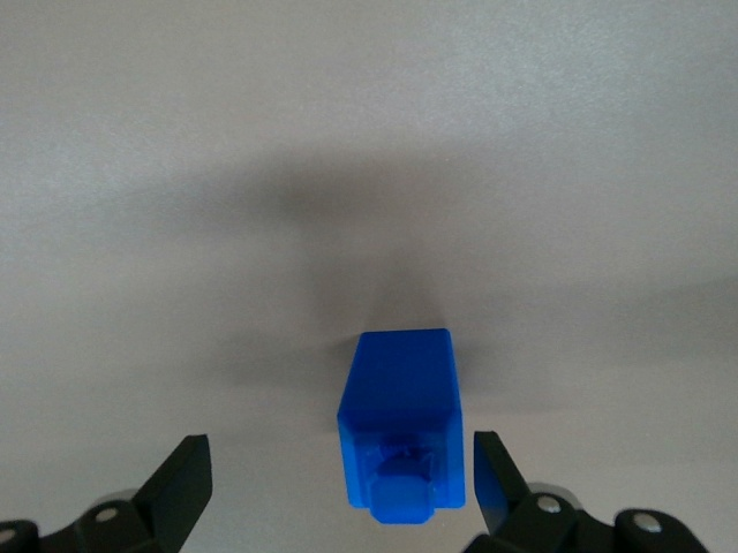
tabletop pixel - (x=369, y=138)
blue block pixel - (x=403, y=433)
